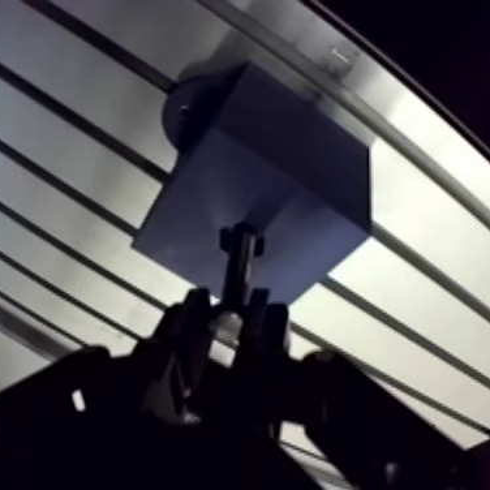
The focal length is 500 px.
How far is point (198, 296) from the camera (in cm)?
16.5
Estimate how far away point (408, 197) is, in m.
0.26
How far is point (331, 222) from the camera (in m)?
0.19
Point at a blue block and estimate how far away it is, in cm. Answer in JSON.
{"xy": [271, 172], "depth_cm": 17.9}
